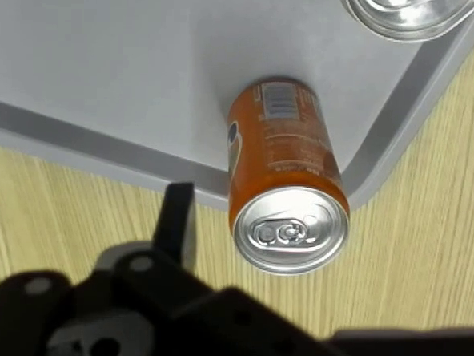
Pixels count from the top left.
As far as I can tell, the grey tray is 32 centimetres from the camera.
The real-world width of the orange can is close to 5 centimetres.
